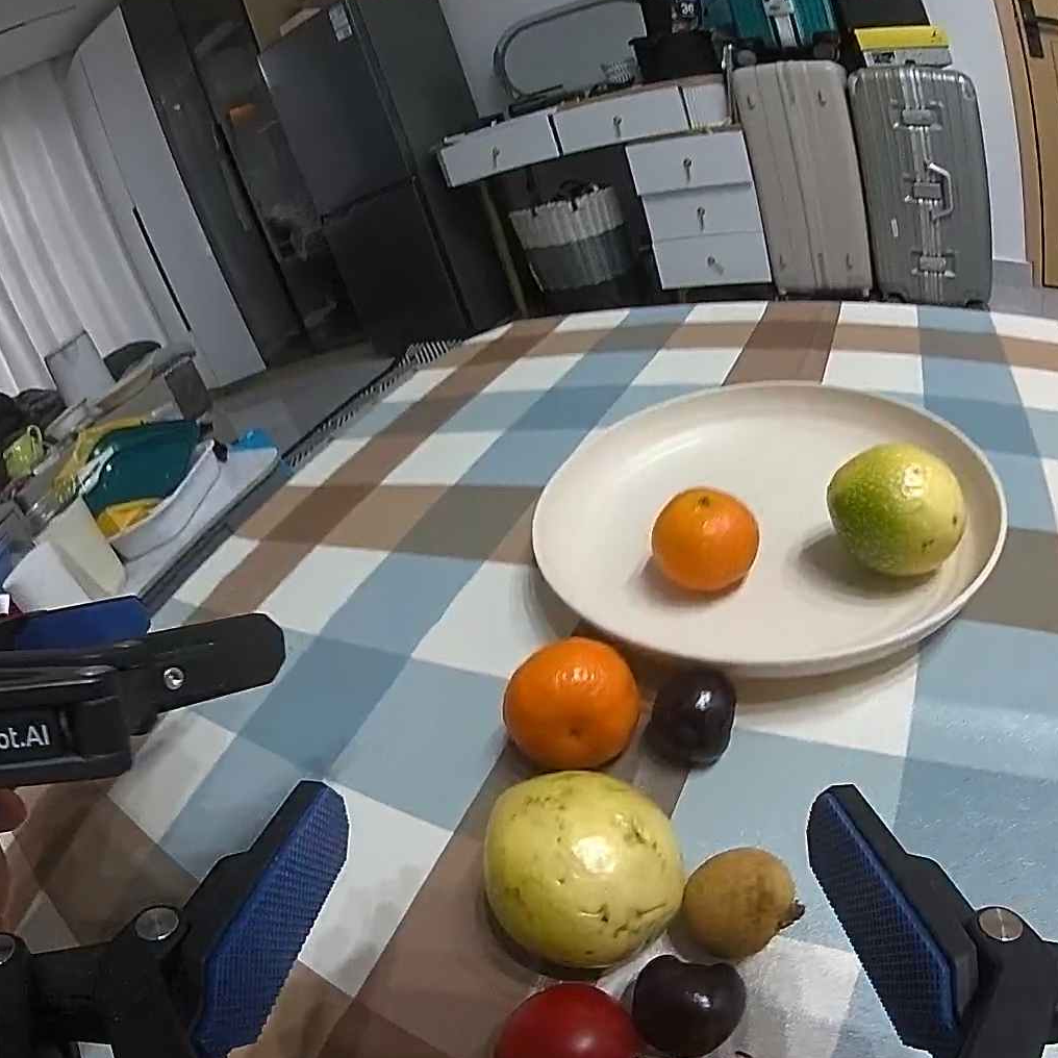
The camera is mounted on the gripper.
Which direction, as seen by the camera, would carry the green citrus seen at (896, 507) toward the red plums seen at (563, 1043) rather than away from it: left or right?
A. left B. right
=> A. left
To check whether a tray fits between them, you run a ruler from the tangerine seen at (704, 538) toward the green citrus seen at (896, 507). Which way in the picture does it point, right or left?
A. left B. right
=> B. right
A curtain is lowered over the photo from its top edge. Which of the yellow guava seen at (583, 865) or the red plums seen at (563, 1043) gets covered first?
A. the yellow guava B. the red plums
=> A. the yellow guava
